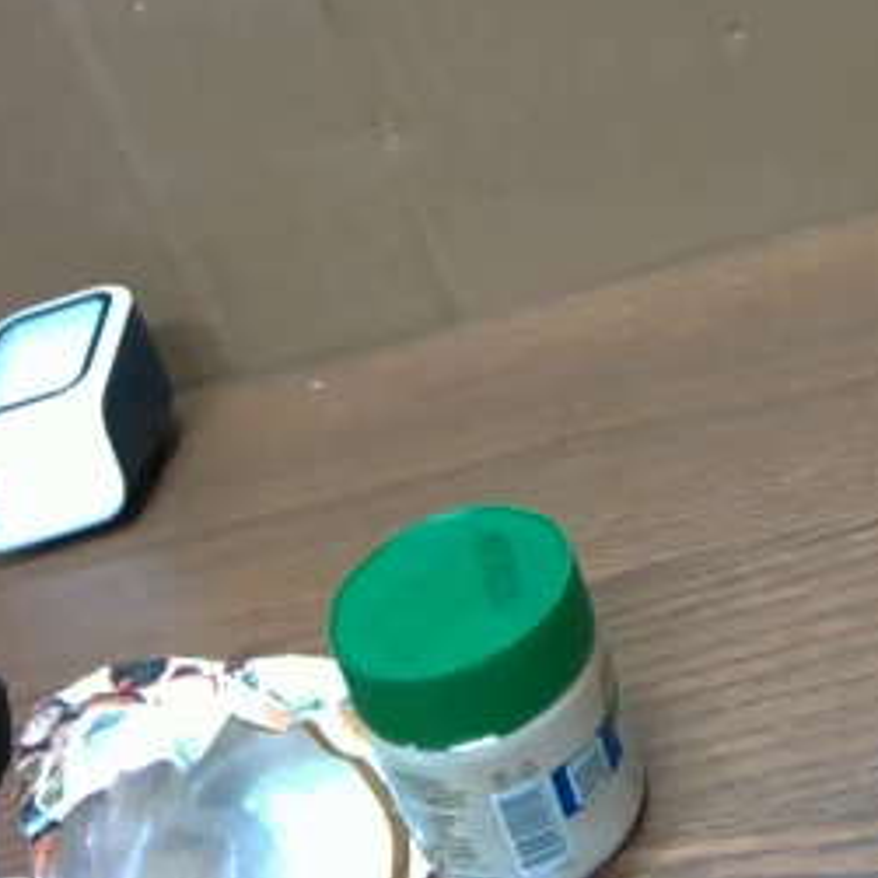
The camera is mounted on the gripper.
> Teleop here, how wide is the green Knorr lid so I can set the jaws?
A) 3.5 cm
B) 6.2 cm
B
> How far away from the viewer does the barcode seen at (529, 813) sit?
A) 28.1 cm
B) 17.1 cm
A
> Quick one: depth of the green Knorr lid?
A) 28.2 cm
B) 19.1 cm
A
